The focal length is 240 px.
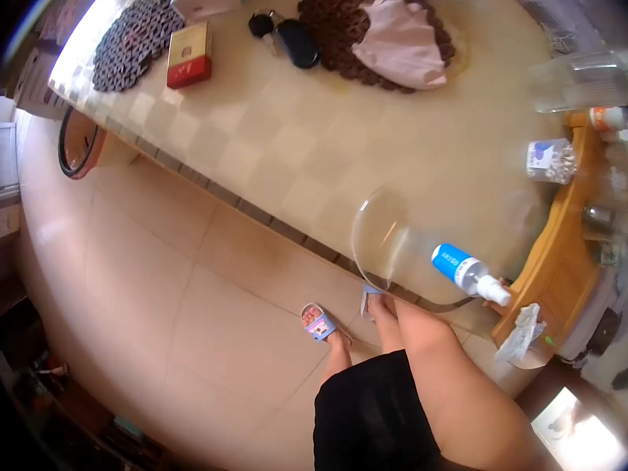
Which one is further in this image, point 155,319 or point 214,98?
point 155,319

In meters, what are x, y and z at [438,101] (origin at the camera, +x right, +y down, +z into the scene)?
(0.161, -0.179, 0.251)

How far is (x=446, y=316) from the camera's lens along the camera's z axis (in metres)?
0.321

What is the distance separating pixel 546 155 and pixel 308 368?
101.2 cm

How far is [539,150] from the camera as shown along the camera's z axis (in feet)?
0.765

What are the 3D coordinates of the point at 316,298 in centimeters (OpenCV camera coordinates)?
(0.6, 21.0, 79.2)

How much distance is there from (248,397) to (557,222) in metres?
1.291

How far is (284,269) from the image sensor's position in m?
0.763

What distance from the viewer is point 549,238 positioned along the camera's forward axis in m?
0.236

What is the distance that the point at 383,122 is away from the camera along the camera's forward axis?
0.842 feet

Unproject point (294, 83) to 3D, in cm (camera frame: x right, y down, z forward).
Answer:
(-2.7, -17.8, 24.3)

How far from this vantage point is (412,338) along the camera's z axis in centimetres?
35.6

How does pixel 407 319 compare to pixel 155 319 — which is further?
pixel 155 319

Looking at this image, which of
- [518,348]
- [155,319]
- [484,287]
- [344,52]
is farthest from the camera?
[155,319]

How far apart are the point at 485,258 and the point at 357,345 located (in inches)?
26.52

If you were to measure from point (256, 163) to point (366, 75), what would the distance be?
0.549 ft

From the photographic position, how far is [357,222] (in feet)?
0.908

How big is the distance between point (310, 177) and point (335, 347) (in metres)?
0.646

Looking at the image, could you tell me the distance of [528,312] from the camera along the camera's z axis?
24.0 centimetres

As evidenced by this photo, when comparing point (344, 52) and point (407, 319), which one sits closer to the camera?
point (344, 52)

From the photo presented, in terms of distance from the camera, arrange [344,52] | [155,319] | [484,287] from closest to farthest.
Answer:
[484,287], [344,52], [155,319]

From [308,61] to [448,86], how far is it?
0.624 ft

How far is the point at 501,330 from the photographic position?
0.852ft
